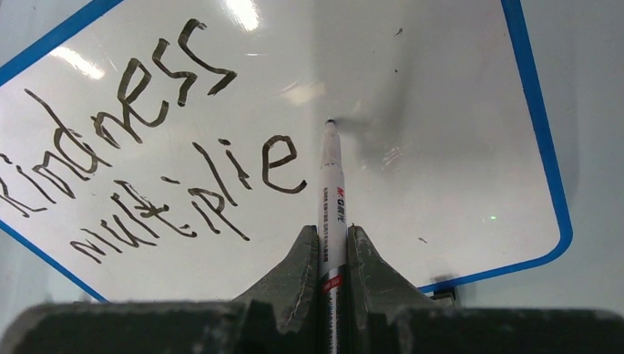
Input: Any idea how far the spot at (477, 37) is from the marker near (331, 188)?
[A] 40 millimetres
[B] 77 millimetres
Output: B
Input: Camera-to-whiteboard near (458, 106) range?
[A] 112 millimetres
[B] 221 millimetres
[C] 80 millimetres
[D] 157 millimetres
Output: D
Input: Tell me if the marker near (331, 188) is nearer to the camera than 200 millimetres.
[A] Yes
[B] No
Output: A
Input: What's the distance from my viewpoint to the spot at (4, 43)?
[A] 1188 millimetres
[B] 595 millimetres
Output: B
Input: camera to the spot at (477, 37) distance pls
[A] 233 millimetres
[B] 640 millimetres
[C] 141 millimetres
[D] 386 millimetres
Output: C
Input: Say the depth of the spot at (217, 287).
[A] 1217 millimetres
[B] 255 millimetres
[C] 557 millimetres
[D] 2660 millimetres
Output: B
